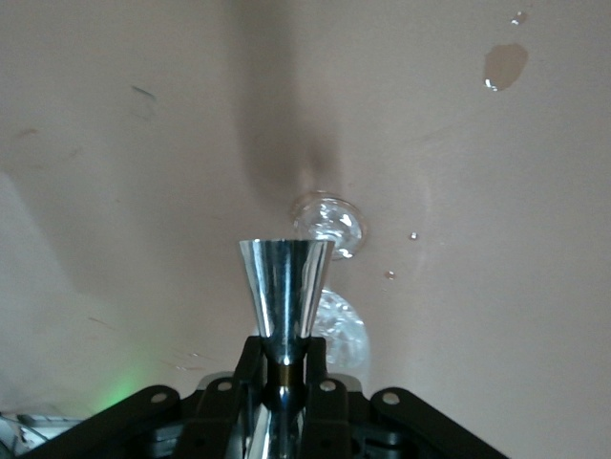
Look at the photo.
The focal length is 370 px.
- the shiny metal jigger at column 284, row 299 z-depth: 13.3cm
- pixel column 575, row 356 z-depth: 40.3cm
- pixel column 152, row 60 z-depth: 28.4cm
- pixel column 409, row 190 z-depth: 31.7cm
